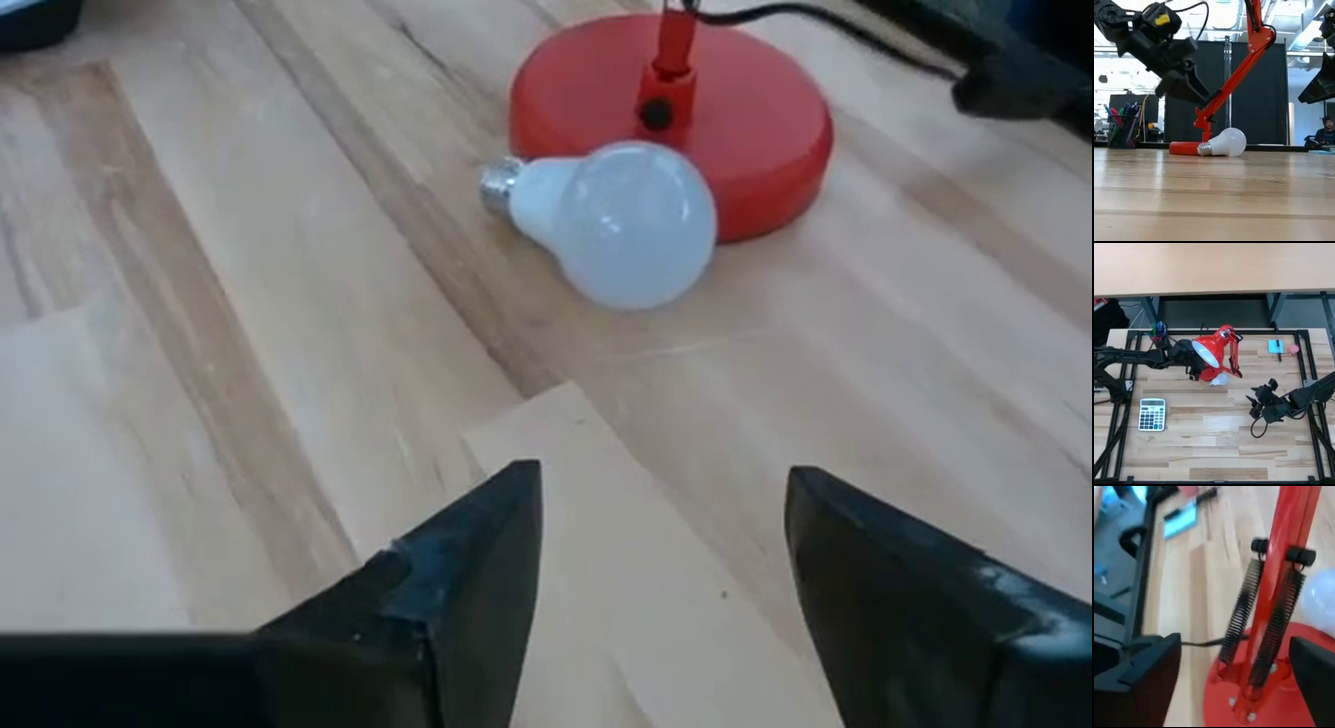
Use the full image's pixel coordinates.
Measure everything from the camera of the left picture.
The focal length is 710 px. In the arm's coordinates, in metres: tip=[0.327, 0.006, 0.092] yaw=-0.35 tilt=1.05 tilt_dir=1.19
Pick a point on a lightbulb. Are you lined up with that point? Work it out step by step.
Lightbulb: at (628, 225)
Going straight down, the gripper lands at: (622, 684)
Error right in the image ≈ 0.001 m
Error up in the image ≈ 0.132 m
Image right, in the arm's axes = (cos(yaw), sin(yaw)) = (cos(-0.35), sin(-0.35)) = (0.939, -0.343)
Image up, in the arm's axes = (-sin(yaw), cos(yaw)) = (0.343, 0.939)
Move = error right * image right + error up * image up = 0.001 * (0.939, -0.343) + 0.132 * (0.343, 0.939) = (0.046, 0.124) m
Target = tip + move = (0.327, 0.006) + (0.046, 0.124) = (0.373, 0.130) m
Length of the move = sqrt(0.046^2 + 0.124^2) = 0.132 m
Lined up (within 0.02 m)? 0.132 >= 0.02, so no
